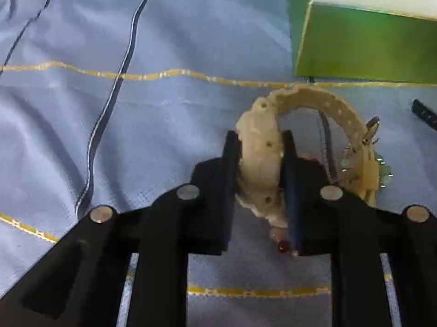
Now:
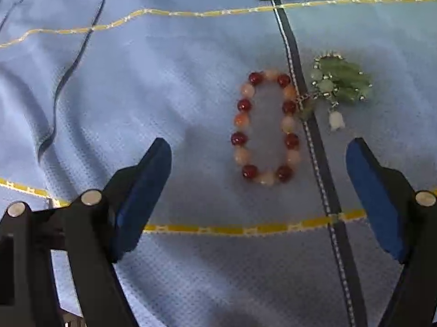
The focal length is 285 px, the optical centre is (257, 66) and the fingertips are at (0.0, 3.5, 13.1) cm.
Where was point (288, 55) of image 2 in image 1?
[322, 141]
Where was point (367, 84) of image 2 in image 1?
[387, 175]
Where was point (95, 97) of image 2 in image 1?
[133, 159]
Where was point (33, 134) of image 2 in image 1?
[68, 188]
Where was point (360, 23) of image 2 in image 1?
[383, 107]
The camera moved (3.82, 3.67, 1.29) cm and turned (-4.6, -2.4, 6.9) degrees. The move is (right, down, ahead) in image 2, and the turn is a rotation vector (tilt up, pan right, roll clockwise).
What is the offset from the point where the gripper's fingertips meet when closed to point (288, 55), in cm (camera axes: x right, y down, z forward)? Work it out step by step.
Match in image 1: (322, 141)
Lens distortion: small
Without the rotation = (322, 141) rotated by (4.6, 2.4, -6.9) degrees = (341, 109)
Shift in y = 109 − 55 = 54 px
Pixels from centre = 109 − 66 = 43 px
Depth = (focal length × move down − pixels from centre × move ahead) ÷ shift = (285 × 3.67 − 43 × 1.29) ÷ 54 = (1045.95 − 55.47) ÷ 54 = 990.48 ÷ 54 = 18.3 cm
Right of the camera = (x − centre x) × depth ÷ focal length = (288 − 257) × 18.3 ÷ 285 = 2.0 cm
Down from the camera = (y − centre y) × depth ÷ focal length = (55 − 66) × 18.3 ÷ 285 = -0.7 cm
From the fingertips = (right, down, depth) − fingertips = (2.0, -0.7, 18.3) − (0.0, 3.5, 13.1) = (2.0, -4.2, 5.2) cm
Would the fingertips close on that exact spot? no
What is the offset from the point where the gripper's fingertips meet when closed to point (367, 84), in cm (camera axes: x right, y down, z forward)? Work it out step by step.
Match in image 1: (387, 175)
Lens distortion: too large to triangulate
Depth ≈ 15.6 cm
Right of the camera ≈ 6.3 cm
Down from the camera ≈ 1.0 cm
From the fingertips = (right, down, depth) − fingertips = (6.3, 1.0, 15.6) − (0.0, 3.5, 13.1) = (6.3, -2.5, 2.5) cm
Would the fingertips close on that exact spot? no
